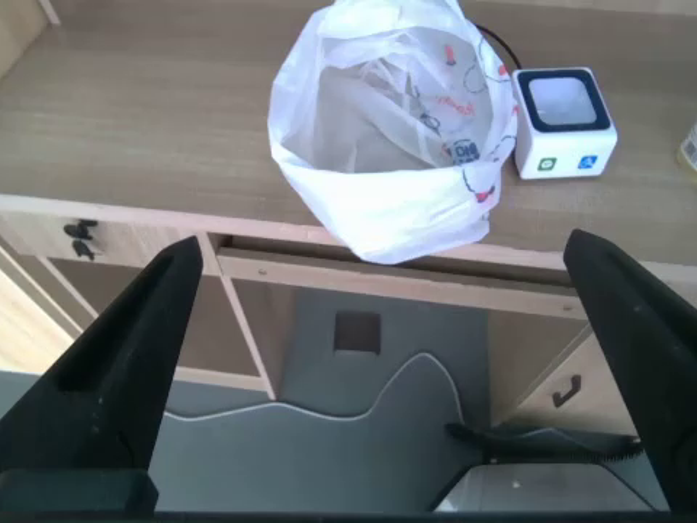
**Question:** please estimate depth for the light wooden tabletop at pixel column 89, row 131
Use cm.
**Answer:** 55.5 cm.

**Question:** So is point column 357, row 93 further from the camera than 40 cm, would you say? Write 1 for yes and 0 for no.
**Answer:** 1

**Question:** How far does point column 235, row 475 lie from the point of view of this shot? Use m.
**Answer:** 0.984 m.

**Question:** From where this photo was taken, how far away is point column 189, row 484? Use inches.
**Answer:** 38.3 in.

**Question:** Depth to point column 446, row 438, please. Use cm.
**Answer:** 103.3 cm.

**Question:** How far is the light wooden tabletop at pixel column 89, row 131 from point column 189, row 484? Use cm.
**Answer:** 73.5 cm.

